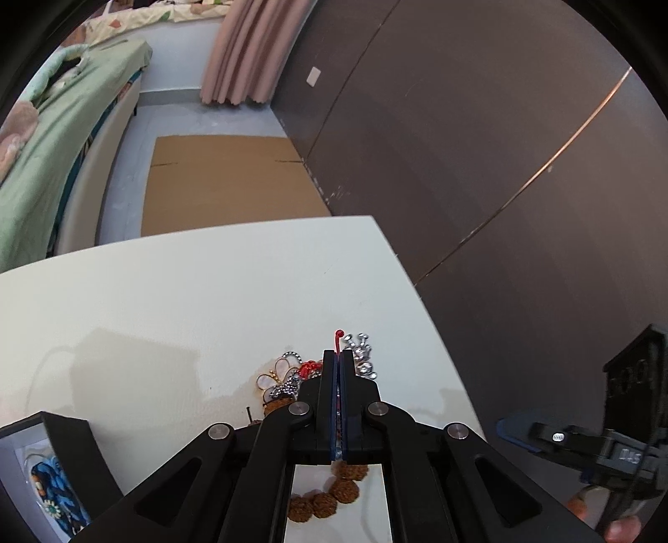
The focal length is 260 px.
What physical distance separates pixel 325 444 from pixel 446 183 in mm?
642

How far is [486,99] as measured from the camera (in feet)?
1.292

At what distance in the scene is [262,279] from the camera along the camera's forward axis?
20.3 cm

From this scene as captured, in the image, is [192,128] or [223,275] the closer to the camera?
[223,275]

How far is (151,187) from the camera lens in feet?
2.258

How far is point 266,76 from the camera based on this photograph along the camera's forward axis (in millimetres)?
1026

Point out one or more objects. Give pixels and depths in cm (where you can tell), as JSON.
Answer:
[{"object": "red cord", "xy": [337, 338]}, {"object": "brown beads", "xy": [330, 497], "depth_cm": 13.0}, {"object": "open black box", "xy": [50, 472]}, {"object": "bed", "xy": [50, 159]}, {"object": "dark wall", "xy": [480, 146], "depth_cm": 45.4}]

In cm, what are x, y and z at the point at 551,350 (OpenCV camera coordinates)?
(46.2, 12.8, 39.6)

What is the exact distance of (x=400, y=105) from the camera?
598mm

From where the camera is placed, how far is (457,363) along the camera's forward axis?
0.614 metres

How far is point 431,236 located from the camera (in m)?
0.630

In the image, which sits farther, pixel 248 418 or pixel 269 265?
pixel 269 265

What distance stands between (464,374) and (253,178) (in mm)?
986

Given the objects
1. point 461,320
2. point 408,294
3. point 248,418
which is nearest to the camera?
point 248,418

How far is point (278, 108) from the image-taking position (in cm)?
122.0

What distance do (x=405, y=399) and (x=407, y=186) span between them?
0.615m

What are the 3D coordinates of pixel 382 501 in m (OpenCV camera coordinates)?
(0.036, 0.162, 0.147)

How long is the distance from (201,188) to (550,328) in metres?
1.106
